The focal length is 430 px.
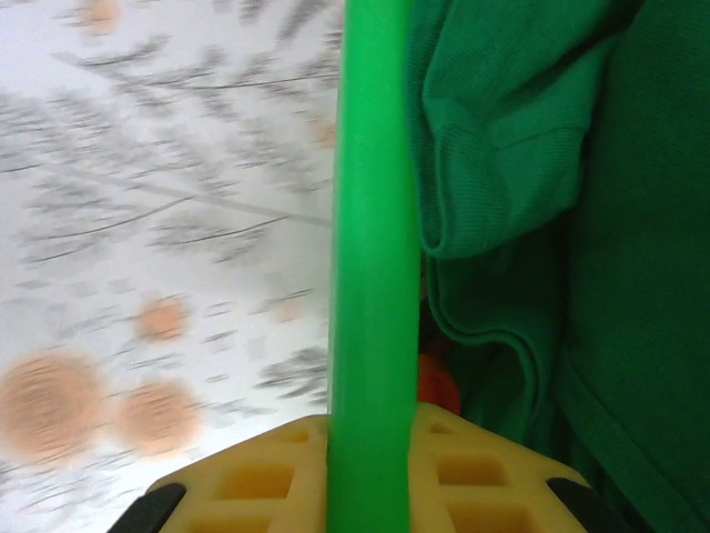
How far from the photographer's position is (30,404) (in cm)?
16.5

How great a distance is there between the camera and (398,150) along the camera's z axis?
0.085 metres

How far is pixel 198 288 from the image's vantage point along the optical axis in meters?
0.175

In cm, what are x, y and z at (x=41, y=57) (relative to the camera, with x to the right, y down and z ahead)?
(-13.1, -8.7, 17.8)

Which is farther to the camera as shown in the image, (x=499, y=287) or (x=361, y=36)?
(x=499, y=287)

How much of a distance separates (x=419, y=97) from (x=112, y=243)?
0.144 m

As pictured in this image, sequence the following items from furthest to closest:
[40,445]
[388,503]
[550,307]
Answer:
[40,445] > [550,307] > [388,503]

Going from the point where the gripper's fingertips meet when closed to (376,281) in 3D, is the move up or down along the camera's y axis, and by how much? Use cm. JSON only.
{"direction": "up", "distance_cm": 3.3}

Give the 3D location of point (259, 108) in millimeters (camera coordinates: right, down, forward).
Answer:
(-42, -67, 184)

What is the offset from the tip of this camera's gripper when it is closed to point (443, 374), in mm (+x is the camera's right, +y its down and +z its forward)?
(24, -3, 36)

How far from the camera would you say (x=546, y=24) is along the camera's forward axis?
0.089 m

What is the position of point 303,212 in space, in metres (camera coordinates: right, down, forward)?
(-0.023, -0.022, 0.181)

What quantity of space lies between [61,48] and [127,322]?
118mm

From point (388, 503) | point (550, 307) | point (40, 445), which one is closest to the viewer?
point (388, 503)

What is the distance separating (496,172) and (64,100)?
180mm

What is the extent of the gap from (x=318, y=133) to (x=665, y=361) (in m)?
0.149

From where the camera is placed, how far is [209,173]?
0.589 feet

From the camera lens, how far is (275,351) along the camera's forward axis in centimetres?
17.5

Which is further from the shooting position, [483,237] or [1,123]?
[1,123]

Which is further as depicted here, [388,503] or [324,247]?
[324,247]

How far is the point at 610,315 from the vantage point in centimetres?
9.4

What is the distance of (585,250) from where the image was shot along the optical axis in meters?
0.105

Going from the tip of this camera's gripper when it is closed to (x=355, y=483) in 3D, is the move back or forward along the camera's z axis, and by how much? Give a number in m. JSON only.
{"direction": "back", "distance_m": 0.019}

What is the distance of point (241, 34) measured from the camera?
18.6 centimetres

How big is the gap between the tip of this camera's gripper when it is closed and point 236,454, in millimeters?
31

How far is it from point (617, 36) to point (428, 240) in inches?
2.56

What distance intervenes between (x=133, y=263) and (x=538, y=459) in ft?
0.531
